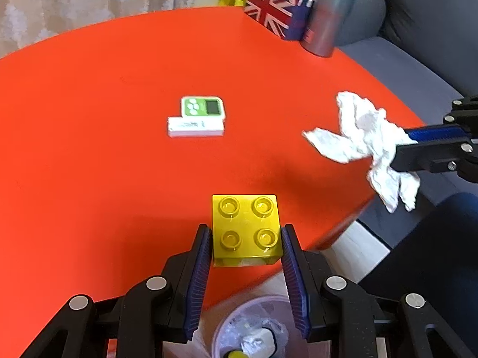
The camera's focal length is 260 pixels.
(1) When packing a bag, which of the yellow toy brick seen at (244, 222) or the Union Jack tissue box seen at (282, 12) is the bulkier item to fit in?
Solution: the Union Jack tissue box
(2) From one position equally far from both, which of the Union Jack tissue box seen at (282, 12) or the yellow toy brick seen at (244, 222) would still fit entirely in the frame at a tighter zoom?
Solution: the yellow toy brick
